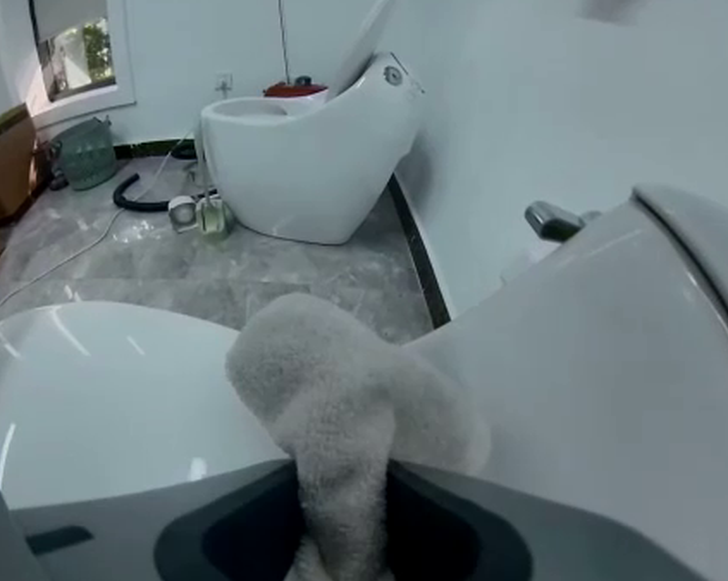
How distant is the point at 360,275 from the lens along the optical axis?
89.5 centimetres

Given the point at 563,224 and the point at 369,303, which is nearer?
the point at 563,224

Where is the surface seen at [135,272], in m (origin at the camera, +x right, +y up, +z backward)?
(-0.745, 0.090, -0.684)

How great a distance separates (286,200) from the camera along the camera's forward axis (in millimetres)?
782

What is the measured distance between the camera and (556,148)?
0.425m

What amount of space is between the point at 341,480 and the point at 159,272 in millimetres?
920

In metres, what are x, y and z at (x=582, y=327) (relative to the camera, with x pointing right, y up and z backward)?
(0.105, -0.013, -0.104)

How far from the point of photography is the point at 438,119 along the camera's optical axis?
0.898 m

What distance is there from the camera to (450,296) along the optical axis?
77.2cm

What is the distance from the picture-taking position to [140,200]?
93.3cm

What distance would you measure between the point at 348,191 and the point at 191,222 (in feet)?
1.985

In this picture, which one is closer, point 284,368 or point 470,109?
point 284,368

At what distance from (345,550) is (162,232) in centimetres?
111.4

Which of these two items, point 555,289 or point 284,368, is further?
point 555,289

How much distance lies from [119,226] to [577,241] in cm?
131.0

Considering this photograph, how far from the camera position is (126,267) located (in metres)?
0.687

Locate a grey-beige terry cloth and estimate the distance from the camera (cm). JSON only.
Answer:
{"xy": [348, 411], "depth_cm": 8.7}

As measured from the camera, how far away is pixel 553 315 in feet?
0.409
